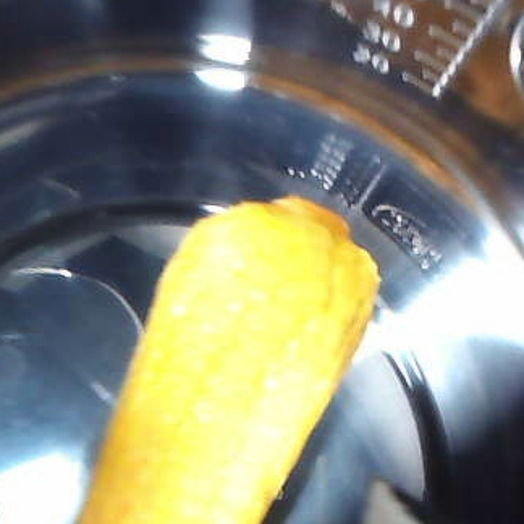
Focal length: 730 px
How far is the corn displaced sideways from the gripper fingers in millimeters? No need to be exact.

2 mm to the right

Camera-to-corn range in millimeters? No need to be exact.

around 122 mm

